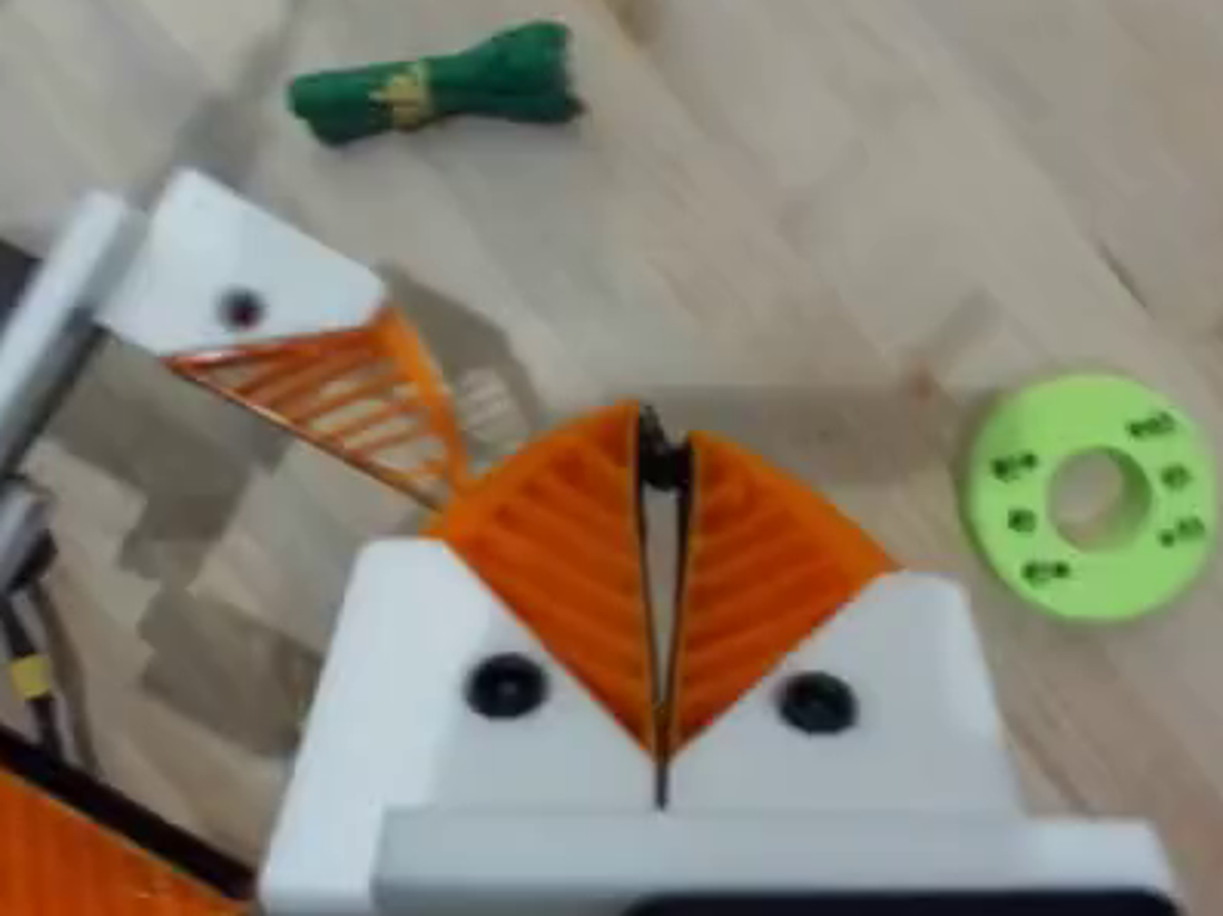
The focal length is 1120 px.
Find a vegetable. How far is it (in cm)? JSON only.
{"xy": [437, 87], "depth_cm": 39.8}
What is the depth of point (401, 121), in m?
0.41
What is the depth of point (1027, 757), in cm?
42.0
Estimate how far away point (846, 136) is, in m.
0.42
